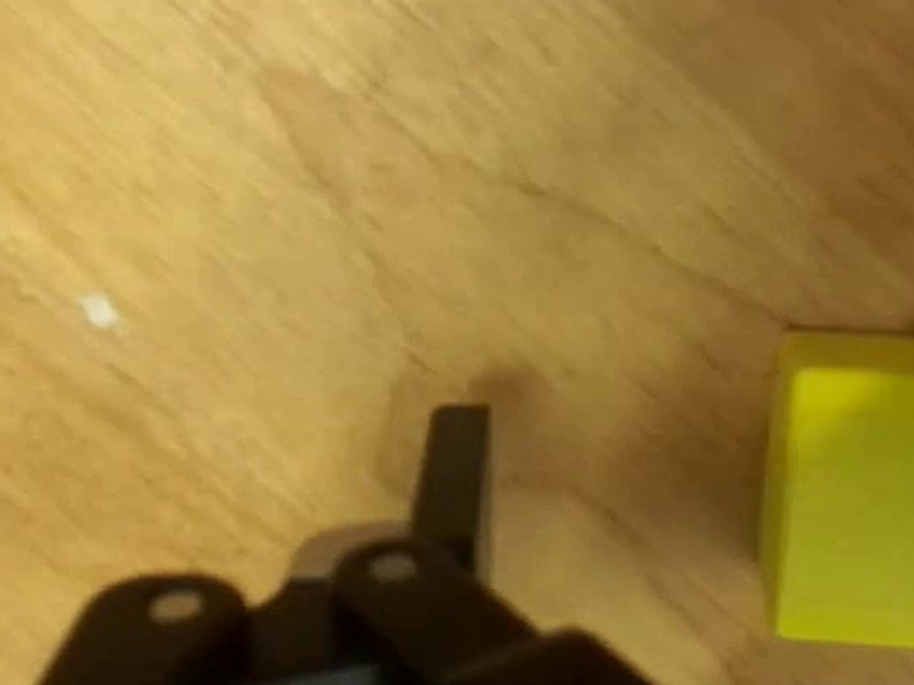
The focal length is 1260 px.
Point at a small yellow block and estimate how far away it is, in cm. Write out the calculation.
Pixel: (894, 495)
Opposite edges: (874, 646), (905, 336)
Size in pixels = √((905 - 874)² + (646 - 336)²) = 312 px
Actual size ≈ 4.1 cm
Distance from the camera = focal length · actual size / size in pixels = 1260 · 4.1 / 312 = 16.6 cm
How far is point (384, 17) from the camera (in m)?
0.167
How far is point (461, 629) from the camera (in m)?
0.108
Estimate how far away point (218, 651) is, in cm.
10.4
